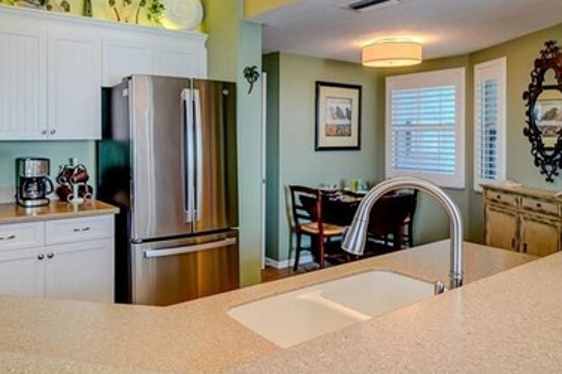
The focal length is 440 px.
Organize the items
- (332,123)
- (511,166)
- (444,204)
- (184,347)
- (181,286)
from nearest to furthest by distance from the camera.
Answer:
(184,347) → (444,204) → (181,286) → (511,166) → (332,123)

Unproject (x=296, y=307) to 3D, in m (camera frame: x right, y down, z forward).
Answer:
(0.04, 0.37, 1.46)

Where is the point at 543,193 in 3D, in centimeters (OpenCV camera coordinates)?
(198, 2, 377)

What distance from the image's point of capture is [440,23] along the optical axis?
354cm

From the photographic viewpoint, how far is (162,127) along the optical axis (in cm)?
281

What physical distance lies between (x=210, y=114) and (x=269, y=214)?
2158 millimetres

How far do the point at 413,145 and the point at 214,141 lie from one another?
3.14m

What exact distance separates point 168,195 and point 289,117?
227 centimetres

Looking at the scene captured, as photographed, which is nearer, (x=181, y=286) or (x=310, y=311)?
(x=310, y=311)

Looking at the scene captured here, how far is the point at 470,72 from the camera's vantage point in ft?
16.1

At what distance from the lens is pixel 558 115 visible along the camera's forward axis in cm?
383

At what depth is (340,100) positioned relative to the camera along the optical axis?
532cm

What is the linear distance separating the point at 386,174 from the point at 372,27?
2496mm

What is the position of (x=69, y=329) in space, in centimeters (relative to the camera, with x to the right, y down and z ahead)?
(-49, 33, 98)

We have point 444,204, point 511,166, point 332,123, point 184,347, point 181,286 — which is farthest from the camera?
point 332,123

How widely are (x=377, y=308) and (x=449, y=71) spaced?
407 cm

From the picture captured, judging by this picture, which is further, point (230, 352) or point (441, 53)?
point (441, 53)

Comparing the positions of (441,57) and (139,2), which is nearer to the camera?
(139,2)

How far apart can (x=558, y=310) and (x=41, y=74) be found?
2982 millimetres

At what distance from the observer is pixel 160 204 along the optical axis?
9.33ft

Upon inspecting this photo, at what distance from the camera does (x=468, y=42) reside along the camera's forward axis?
4.34 meters

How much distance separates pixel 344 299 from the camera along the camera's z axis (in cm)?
162

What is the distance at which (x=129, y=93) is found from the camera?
2715 mm
